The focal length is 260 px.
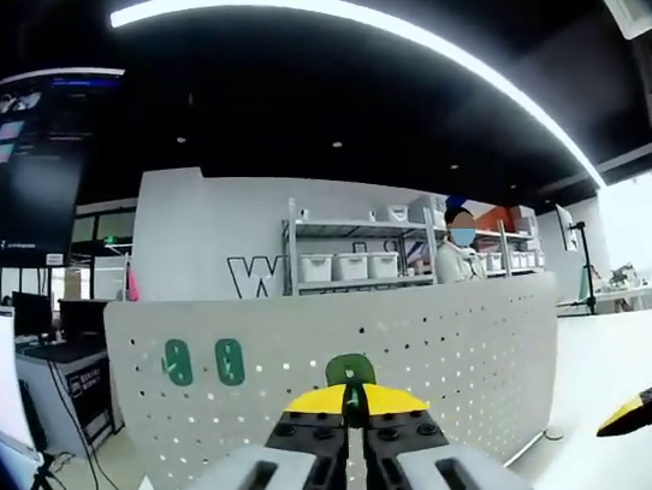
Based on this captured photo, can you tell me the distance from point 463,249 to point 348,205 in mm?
1628

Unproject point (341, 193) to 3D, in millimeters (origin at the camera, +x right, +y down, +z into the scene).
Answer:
(183, -655, 3177)

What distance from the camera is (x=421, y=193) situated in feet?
11.804

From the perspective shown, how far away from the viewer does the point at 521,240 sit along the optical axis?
11.834 ft

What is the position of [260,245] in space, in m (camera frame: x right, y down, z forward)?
(-0.717, -0.006, 2.720)

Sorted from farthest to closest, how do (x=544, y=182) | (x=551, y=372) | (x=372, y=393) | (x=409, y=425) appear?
(x=544, y=182) → (x=551, y=372) → (x=372, y=393) → (x=409, y=425)

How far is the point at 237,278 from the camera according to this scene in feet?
8.366

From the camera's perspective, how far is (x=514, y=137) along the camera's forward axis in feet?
7.855

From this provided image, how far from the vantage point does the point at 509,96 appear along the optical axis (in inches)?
57.50

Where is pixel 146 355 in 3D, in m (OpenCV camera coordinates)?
(-0.176, 0.100, 0.182)

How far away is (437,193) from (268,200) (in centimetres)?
249.5

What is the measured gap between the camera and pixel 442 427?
0.768 ft

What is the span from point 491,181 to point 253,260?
3.653 metres

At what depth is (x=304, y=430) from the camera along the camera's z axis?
2.53 inches

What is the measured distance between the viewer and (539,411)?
11.22 inches

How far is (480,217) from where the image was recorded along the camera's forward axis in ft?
12.529

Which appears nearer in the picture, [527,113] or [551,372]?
[551,372]

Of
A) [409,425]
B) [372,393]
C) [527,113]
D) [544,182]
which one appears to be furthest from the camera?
[544,182]

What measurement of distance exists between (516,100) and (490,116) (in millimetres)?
712

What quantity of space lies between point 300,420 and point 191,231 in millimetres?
2838

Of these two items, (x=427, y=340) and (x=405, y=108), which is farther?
(x=405, y=108)

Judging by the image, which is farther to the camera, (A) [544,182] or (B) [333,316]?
(A) [544,182]

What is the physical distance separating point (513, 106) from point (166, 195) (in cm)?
399.5
